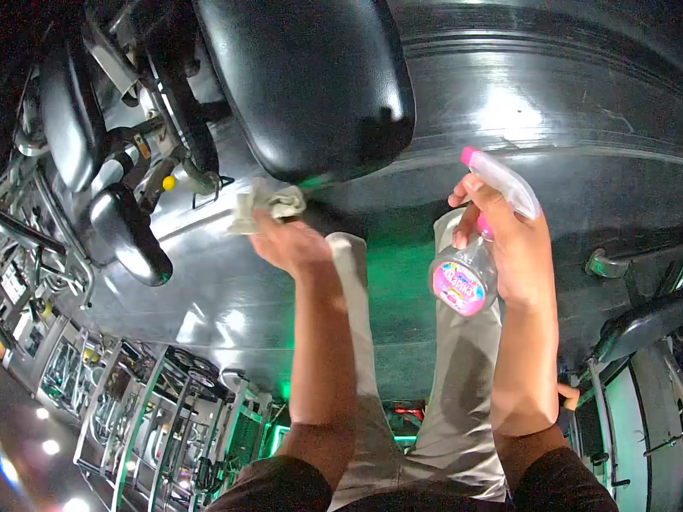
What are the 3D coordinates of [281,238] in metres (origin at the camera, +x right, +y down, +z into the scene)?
(-0.081, -0.023, 0.347)

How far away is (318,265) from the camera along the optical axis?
1.115ft

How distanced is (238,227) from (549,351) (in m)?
0.44

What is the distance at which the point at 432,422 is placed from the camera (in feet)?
1.38

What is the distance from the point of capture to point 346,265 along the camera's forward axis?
77.6cm

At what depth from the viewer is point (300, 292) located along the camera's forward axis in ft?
1.11

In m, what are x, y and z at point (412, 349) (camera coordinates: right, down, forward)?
(0.405, 0.535, 1.404)

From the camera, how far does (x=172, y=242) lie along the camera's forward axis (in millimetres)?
1190

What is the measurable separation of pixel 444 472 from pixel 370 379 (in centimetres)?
27.8

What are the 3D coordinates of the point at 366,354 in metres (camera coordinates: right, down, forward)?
(0.059, 0.237, 0.598)

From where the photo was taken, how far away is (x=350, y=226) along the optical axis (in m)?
0.92

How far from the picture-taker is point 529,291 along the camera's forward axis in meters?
0.18

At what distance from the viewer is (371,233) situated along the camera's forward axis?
0.93 meters

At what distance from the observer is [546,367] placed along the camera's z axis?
0.655 feet
